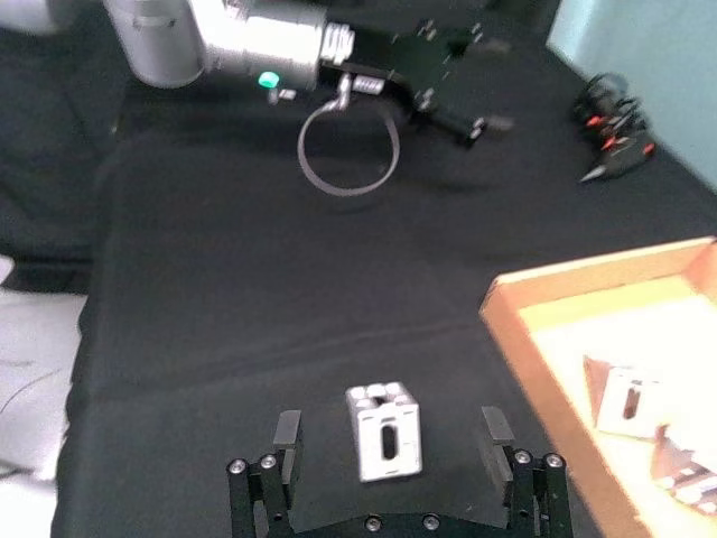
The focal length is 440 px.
Q: Please tell me the depth of point (233, 86) as seen from the camera.
A: 49.0 cm
Q: Where along the depth axis is point (514, 400), counting from the camera?
A: 28.5 cm
Q: Point (121, 490) from point (233, 86), distance?
A: 41.3 cm
Q: quick q: point (574, 156) under 90 cm from the cam? Yes or no?
A: yes
Q: What's the distance from my viewpoint to point (391, 481)?
A: 24.7 cm
Q: Estimate depth: point (685, 353).
A: 32.4 cm
Q: If you stretched a string from point (391, 481) straight to point (685, 353), how long would it be?
A: 24.3 cm
